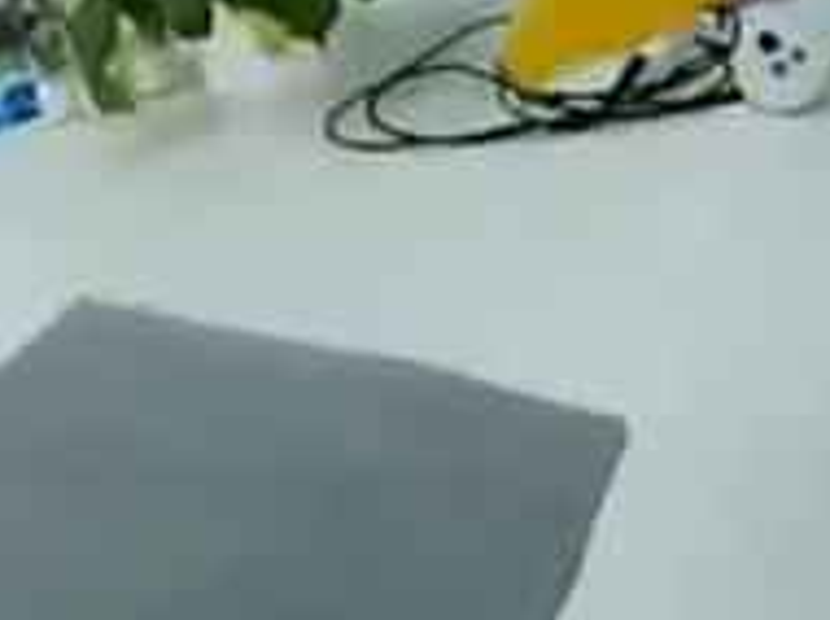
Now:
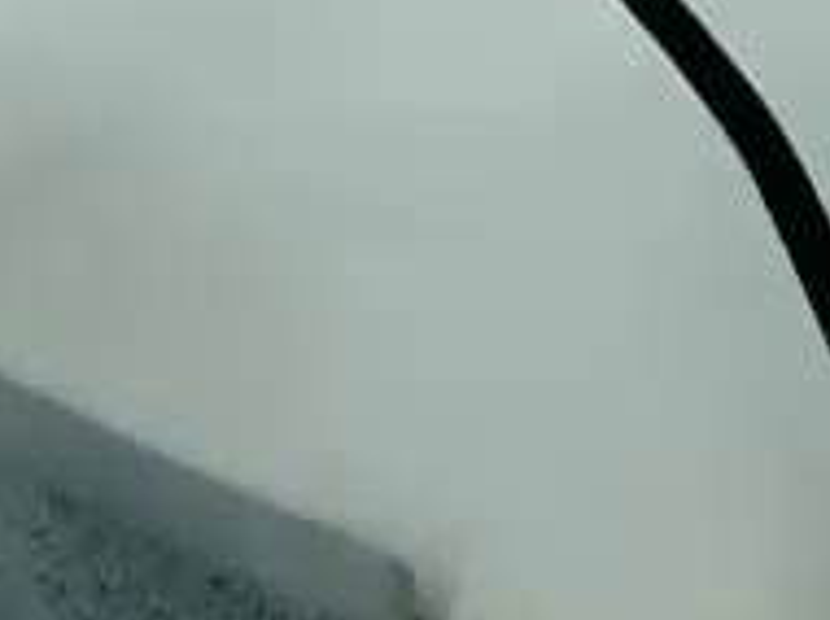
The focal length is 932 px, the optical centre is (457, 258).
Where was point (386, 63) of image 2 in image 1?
[562, 242]
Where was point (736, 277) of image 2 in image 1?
[717, 312]
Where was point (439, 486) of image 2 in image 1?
[587, 389]
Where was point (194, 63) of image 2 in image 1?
[469, 249]
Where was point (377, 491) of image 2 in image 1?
[564, 392]
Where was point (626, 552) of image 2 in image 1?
[660, 404]
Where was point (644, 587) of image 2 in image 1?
[666, 414]
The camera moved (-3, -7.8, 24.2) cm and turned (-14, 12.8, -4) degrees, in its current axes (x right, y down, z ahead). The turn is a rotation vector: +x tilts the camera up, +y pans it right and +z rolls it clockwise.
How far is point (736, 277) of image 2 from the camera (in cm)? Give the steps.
Same point in image 1: (717, 312)
Lens distortion: too large to triangulate
Depth ~ 18.4 cm
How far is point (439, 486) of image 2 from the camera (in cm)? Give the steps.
Same point in image 1: (587, 389)
Lens distortion: small
Corrected for the turn = (587, 389) rotated by (14, -12.8, 4) degrees = (375, 161)
Disparity in y = 161 - 486 = -325 px
Pixels from centre = 161 - 258 = -97 px
Depth = (focal length * move down - pixels from centre * move ahead) / disparity = (932 * (-7.8) - (-97) * 24.2) / (-325) = (-7269.6 - (-2347.4)) / (-325) = -4922.2 / (-325) = 15.1 cm
